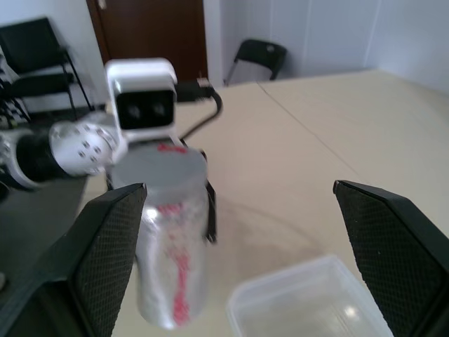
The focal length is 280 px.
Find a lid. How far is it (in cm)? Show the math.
Pixel: (172, 170)
Edges: (109, 173), (206, 173)
Size in the image = 206 - 109 = 97 px
Physical size ≈ 5.2 cm
Distance = focal length × physical size / size in the image = 280 × 5.2 / 97 = 15.0 cm
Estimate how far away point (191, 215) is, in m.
0.146
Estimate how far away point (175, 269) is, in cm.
15.5
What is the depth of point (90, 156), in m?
0.278
